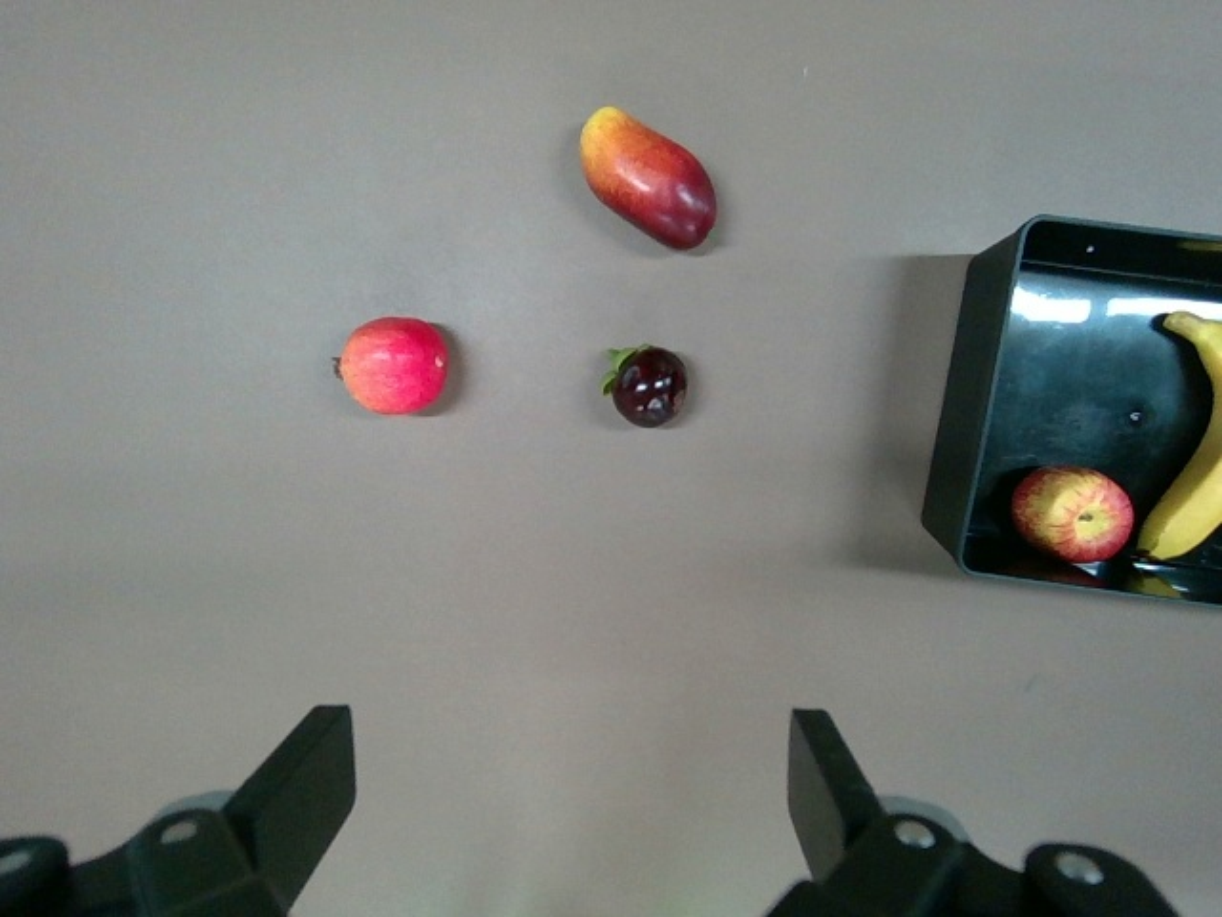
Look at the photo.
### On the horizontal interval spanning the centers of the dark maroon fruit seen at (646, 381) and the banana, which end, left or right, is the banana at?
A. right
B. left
A

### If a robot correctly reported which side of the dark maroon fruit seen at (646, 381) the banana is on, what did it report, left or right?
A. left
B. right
B

